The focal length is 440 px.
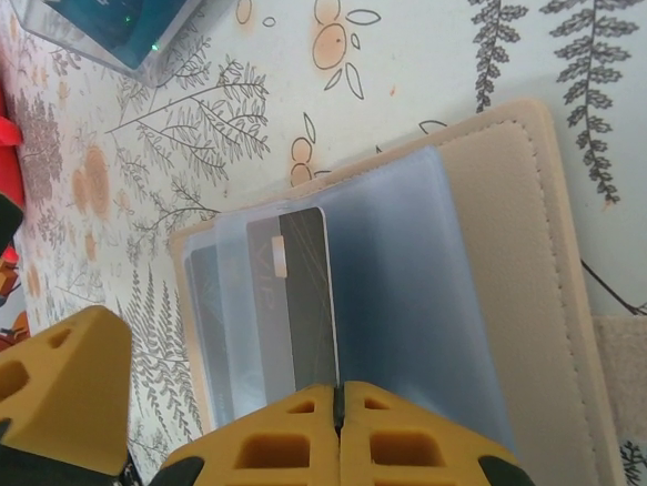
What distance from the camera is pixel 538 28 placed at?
77 millimetres

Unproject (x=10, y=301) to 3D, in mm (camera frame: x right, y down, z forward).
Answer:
(-442, 82, 626)

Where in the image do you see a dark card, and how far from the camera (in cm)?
(309, 304), 11.2 cm

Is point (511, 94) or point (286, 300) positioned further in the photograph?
point (286, 300)

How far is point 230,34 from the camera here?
0.15m

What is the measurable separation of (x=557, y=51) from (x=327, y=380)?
84mm

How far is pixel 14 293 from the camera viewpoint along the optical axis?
0.63m

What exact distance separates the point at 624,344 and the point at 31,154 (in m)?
0.47

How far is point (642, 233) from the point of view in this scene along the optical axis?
2.75 inches

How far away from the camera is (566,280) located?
0.261ft

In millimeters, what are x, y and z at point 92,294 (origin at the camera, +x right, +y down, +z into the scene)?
(-168, 38, 321)

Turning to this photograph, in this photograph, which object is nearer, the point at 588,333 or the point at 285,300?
the point at 588,333

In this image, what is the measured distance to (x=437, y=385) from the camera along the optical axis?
9.7cm

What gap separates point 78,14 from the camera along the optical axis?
164 mm

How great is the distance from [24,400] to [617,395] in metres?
0.12

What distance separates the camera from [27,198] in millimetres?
450

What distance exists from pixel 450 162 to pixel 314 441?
0.06 m

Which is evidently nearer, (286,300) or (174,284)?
(286,300)
